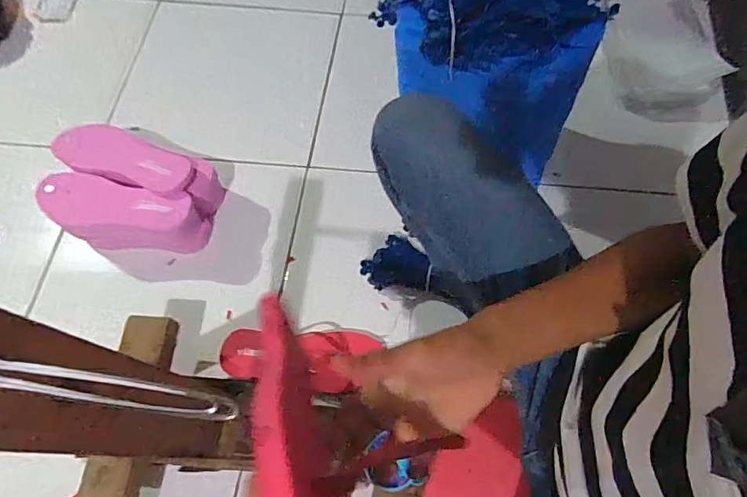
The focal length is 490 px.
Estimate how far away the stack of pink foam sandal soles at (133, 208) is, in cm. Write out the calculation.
Opposite edges: (35, 200), (210, 234)
Physical span ≈ 29.5 cm
Apparent span = sqrt((210 - 35)^2 + (234 - 200)^2) = 178 px
Depth = focal length * physical span / apparent span = 490 * 29.5 / 178 = 81.2 cm
